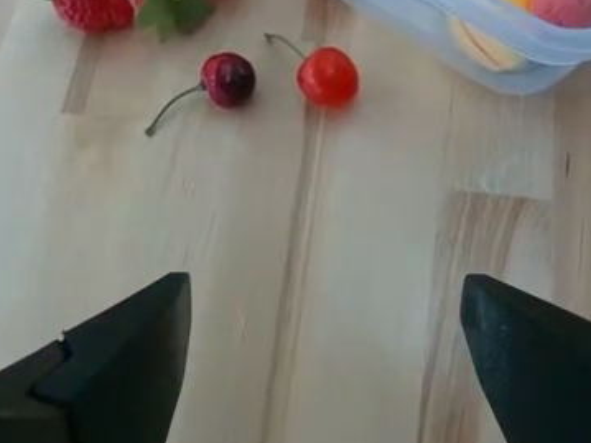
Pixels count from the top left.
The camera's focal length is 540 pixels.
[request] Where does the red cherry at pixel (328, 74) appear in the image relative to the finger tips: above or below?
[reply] The red cherry at pixel (328, 74) appears above the finger tips in the image.
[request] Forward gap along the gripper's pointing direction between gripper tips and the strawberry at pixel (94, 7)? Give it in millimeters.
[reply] Around 165 mm forward.
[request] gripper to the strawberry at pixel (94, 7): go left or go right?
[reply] Pretty sure it's left.
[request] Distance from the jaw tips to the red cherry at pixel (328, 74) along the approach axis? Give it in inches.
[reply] About 4.9 in along the axis.
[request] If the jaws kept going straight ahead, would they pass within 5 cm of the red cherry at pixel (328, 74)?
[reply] yep
